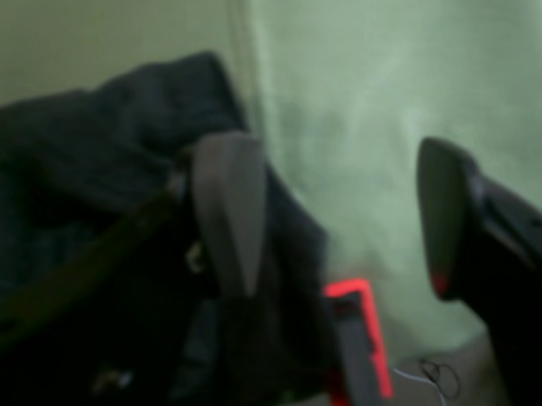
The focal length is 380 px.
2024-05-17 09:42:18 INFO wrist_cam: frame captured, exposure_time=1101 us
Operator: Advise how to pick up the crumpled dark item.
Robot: Pinch a raised fold and lift gently
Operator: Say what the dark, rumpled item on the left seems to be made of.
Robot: Soft fabric
Operator: Report the depth value at the spot seen at (359,334).
Robot: It's roughly 154 mm from the lens.
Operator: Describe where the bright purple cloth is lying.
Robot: The cloth is dark grey or black rather than purple, and it lies on the left side of the view, over a pale green surface.
Operator: Tell me the distance between the camera and the point at (280,82).
Robot: Around 185 mm.
Operator: Estimate depth: the point at (316,28).
Robot: 186 mm or so.
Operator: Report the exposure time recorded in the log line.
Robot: The recorded exposure time is 1101 us.
